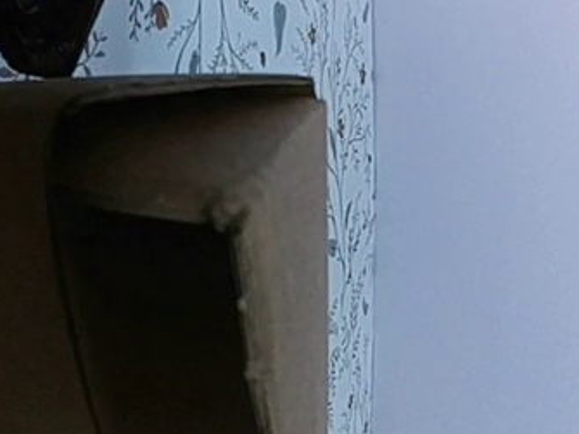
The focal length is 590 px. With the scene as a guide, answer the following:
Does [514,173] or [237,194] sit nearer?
[237,194]

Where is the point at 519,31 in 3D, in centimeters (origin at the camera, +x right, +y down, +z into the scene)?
(20.1, -16.0, 47.1)

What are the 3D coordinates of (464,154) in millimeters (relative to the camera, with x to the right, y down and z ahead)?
(159, -56, 519)

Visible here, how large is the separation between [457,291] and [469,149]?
0.138 metres

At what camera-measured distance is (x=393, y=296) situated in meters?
0.580

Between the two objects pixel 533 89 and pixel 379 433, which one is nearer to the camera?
pixel 533 89

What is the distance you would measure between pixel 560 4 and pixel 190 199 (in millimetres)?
504

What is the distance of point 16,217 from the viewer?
0.191 feet

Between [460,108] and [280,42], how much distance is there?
239mm

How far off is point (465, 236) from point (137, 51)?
40.3 centimetres

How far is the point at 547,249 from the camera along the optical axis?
1.676 ft

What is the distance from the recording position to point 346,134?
461 millimetres

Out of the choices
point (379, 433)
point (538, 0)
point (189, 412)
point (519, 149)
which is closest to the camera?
point (189, 412)

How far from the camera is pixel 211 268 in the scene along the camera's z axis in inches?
4.27

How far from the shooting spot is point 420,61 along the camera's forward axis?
0.511 m

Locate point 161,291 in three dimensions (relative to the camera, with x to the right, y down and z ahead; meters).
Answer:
(-0.025, 0.015, 0.113)

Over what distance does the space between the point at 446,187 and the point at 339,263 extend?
0.140 meters

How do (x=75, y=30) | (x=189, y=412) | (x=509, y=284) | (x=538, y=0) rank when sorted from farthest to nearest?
1. (x=509, y=284)
2. (x=538, y=0)
3. (x=189, y=412)
4. (x=75, y=30)

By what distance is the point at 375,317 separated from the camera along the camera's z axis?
59.4 centimetres

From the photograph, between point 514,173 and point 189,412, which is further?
point 514,173

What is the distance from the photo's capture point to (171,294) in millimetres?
112

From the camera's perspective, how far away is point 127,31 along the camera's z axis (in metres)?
0.204

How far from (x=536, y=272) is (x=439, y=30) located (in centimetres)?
24.1
